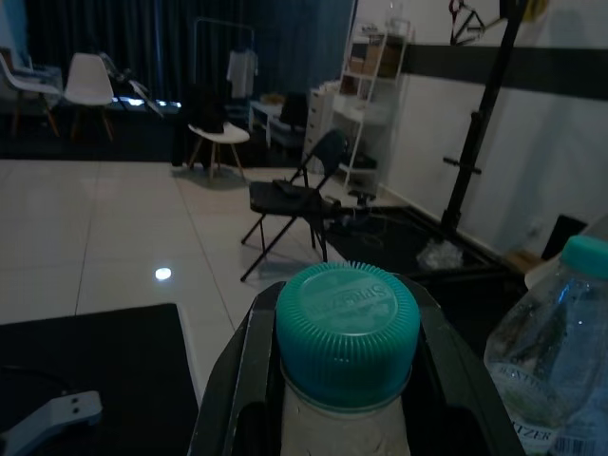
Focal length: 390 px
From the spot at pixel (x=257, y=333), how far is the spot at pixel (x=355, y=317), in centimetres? 1.9 centimetres
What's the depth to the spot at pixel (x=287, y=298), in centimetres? 7.5 centimetres
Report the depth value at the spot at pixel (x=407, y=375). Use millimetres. 70 millimetres
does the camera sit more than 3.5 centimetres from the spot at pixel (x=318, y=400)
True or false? true
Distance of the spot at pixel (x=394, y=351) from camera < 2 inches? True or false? false
